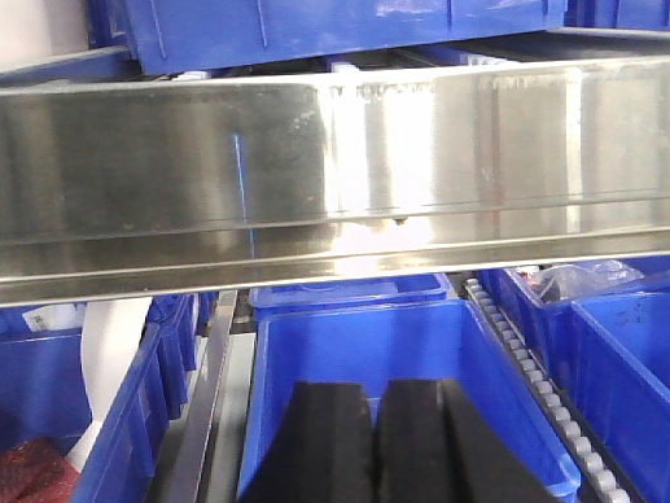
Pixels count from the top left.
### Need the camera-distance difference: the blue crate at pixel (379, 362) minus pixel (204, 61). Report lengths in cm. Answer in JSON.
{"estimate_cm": 33.1}

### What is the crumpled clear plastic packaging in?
A blue bin

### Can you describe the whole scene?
Blue plastic bins sit on a rack with metal rails and a strip of small rollers, and more blue plastic is visible above a broad reflective metal beam. The bin in the middle looks empty, while some at the sides hold items such as clear plastic packaging and something dark red. Two dark gripper fingers reach in from the bottom of the view.

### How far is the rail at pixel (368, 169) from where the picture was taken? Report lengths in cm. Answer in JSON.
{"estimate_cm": 29.6}

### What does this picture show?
It shows a dark two-fingered gripper in front of blue plastic bins, with a wide, shiny metal beam running across the view above them.

